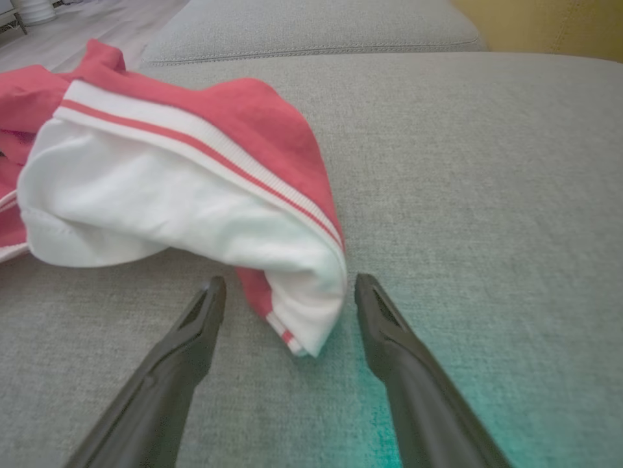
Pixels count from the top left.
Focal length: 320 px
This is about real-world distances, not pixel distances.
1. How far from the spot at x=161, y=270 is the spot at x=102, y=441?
~8.1 cm
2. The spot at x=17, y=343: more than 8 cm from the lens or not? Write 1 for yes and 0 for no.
1
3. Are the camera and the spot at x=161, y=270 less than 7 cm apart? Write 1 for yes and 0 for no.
0
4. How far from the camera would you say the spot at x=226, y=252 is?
Its depth is about 9.9 cm.
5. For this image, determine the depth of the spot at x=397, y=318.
I'd estimate 8.8 cm.
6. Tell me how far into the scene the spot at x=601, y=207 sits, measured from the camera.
15.2 cm from the camera.
